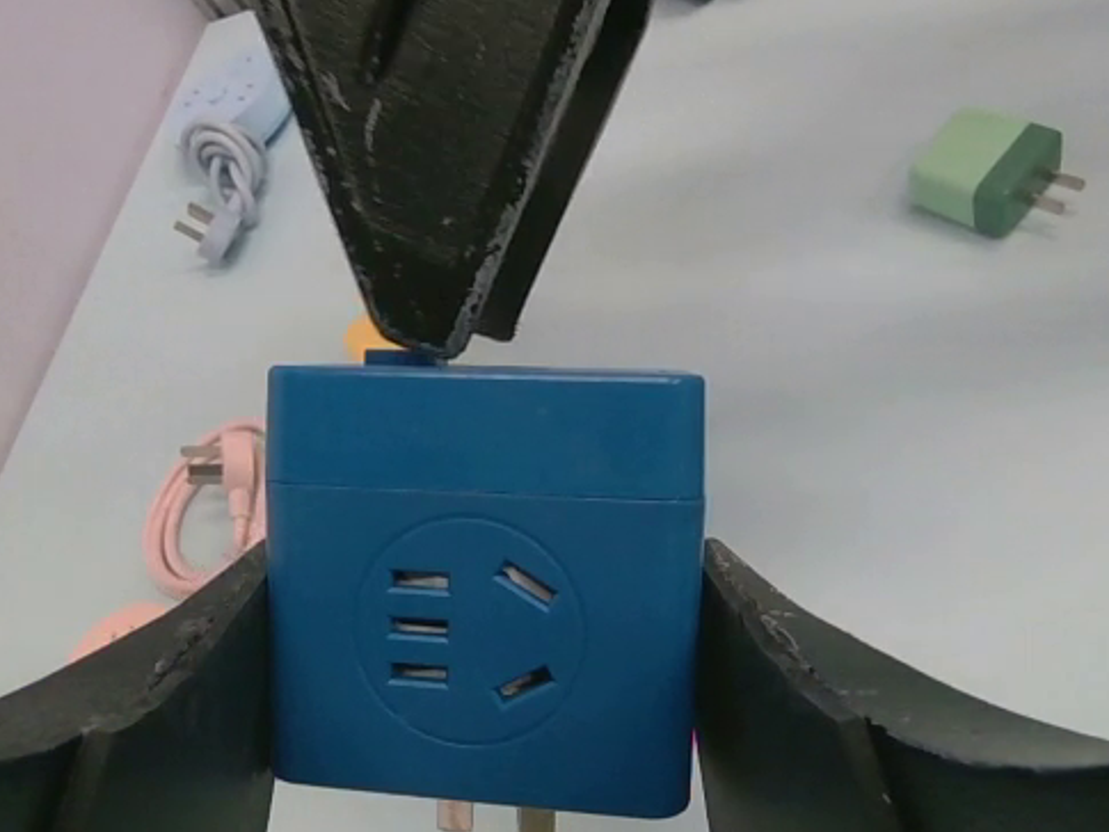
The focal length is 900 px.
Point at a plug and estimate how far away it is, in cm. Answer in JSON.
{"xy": [988, 168], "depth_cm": 35.9}
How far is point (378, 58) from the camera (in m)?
0.12
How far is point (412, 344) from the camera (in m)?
0.14
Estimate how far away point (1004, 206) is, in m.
0.36
